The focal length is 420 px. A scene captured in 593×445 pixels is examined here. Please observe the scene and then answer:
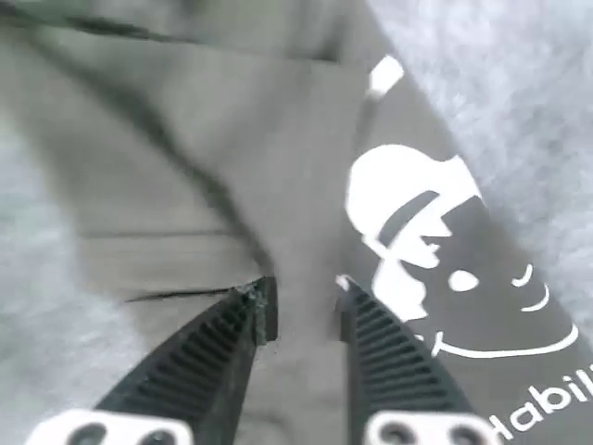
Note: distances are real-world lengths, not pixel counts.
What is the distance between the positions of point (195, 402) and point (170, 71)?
10.0cm

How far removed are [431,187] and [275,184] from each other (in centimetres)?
5.7

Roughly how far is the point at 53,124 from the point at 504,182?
16.6 centimetres

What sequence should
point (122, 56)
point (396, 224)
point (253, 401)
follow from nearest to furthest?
point (122, 56) < point (396, 224) < point (253, 401)

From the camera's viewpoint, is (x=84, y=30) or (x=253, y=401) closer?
(x=84, y=30)

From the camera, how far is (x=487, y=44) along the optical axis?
0.145m

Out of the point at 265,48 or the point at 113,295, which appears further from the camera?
the point at 113,295

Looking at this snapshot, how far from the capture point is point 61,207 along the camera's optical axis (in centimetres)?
15.6

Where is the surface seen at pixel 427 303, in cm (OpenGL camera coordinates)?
(5.0, -3.3, -17.0)

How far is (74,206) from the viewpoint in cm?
15.3

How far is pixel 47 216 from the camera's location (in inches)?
6.20

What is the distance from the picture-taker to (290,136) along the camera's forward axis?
14.2 centimetres

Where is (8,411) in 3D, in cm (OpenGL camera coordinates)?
(-13.2, -8.4, -18.5)

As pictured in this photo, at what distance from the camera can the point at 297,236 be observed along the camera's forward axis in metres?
0.152

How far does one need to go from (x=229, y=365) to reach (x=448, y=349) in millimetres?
118

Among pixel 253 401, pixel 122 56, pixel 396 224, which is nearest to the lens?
pixel 122 56

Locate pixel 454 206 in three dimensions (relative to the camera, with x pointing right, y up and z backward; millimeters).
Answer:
(55, 6, -155)

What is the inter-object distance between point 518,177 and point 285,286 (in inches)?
3.88

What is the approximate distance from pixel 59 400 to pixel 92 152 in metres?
0.116

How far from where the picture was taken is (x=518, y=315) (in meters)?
0.177

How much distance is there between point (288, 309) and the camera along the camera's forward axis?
0.534 ft

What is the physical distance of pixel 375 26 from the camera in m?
0.141
